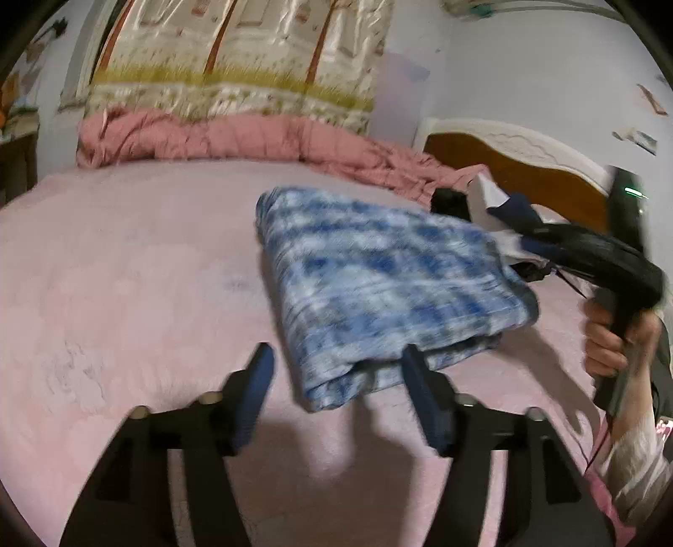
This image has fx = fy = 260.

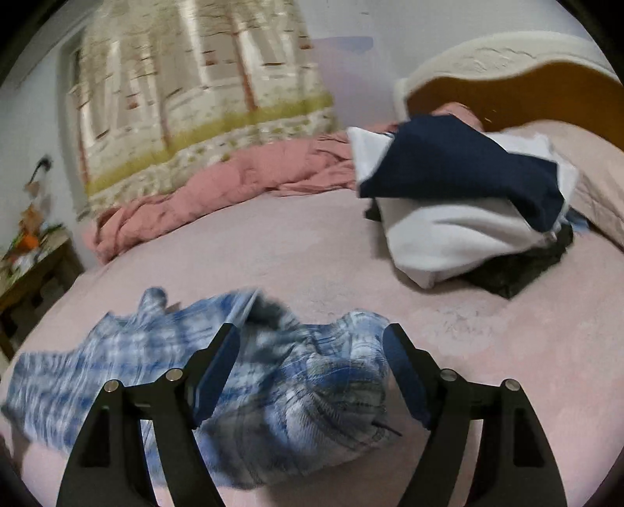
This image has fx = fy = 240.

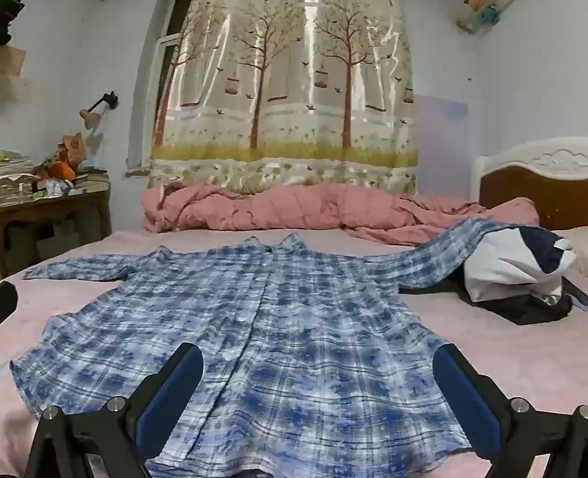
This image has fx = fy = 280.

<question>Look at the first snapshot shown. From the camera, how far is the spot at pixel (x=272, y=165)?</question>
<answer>around 851 mm</answer>
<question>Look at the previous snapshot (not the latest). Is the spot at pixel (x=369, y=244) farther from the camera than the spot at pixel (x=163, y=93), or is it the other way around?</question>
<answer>the spot at pixel (x=163, y=93)</answer>
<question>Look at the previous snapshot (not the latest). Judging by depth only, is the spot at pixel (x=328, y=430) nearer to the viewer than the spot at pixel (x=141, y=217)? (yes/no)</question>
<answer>yes</answer>
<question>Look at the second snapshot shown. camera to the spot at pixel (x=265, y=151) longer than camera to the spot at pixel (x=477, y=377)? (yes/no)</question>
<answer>yes</answer>
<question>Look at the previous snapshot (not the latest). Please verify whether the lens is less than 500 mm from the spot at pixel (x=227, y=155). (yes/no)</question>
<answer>no</answer>
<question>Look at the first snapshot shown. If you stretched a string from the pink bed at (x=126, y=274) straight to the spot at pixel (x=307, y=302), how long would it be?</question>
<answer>around 199 mm</answer>
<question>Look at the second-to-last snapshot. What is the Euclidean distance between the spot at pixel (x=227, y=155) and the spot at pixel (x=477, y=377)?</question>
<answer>around 1224 mm</answer>
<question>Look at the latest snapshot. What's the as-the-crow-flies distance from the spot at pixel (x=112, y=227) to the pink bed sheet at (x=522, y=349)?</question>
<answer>around 2113 mm</answer>
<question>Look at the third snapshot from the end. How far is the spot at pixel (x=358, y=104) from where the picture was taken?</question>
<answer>around 1211 mm</answer>
